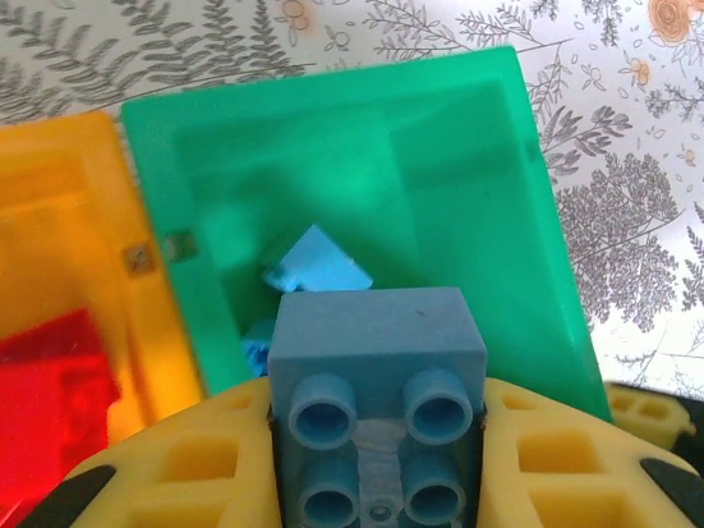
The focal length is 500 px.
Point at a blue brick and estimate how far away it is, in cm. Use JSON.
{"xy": [376, 345], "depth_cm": 7.3}
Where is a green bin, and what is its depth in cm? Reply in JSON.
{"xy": [339, 159], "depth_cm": 20.9}
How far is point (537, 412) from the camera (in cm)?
7.6
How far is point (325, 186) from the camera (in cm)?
20.6
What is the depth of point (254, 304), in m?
0.188
